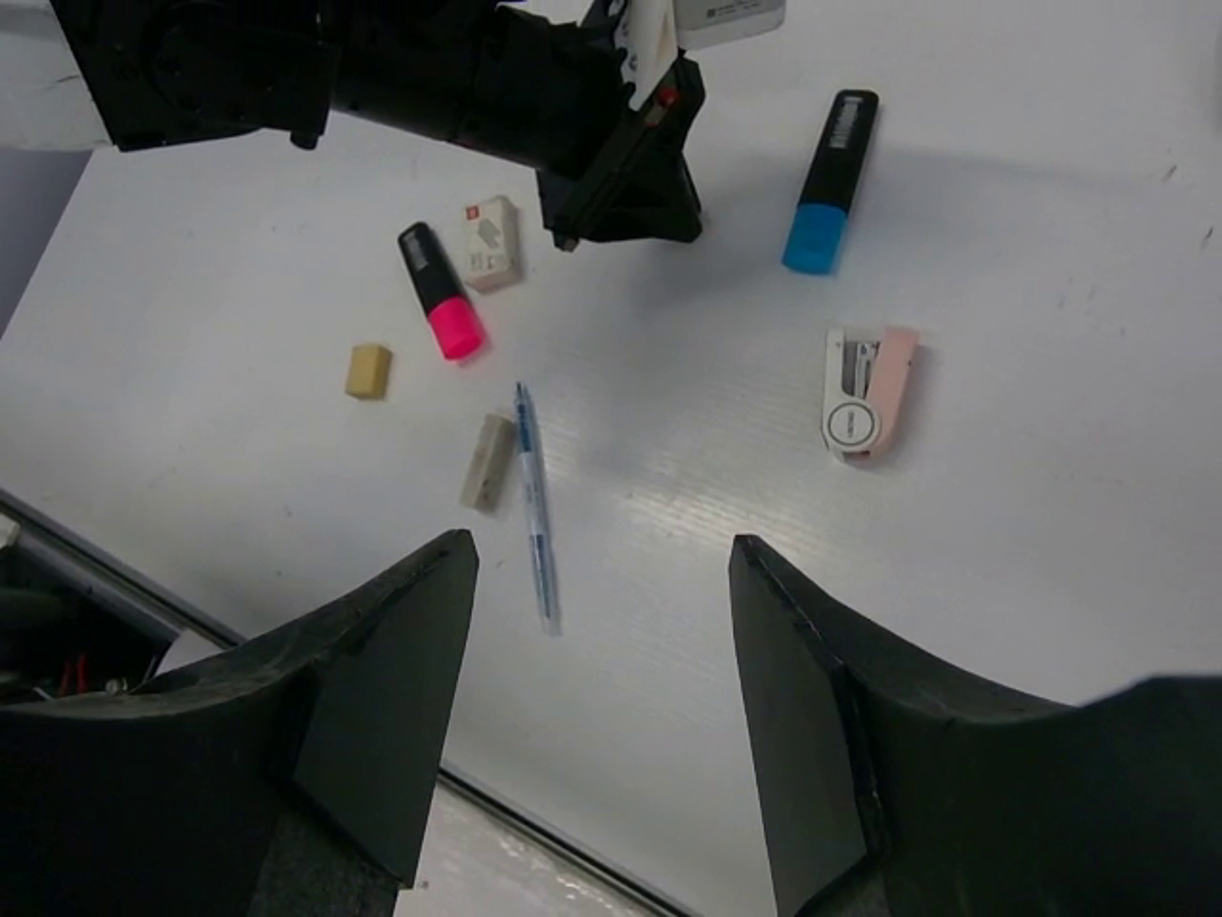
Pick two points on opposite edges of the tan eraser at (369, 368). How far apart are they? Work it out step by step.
True span ≈ 3.5 cm
Endpoints: (364, 397), (374, 344)
Apparent span = sqrt((374 - 364)^2 + (397 - 344)^2) = 54 px
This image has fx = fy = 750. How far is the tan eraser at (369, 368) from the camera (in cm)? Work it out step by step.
Depth = focal length * true span / apparent span = 750 * 3.5 / 54 = 48.6 cm
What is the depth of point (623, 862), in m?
0.359
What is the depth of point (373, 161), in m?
0.534
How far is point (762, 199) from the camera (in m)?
0.417
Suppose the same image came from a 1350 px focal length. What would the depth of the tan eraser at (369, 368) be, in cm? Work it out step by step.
Depth = focal length * true span / apparent span = 1350 * 3.5 / 54 = 87.5 cm
